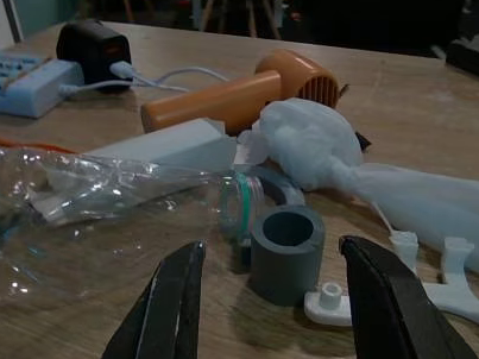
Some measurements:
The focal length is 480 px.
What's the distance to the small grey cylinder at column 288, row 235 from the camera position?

20.0cm.

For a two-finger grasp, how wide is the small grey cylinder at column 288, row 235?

Approximately 2.7cm.

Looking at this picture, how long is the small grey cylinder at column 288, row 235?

around 3.9cm

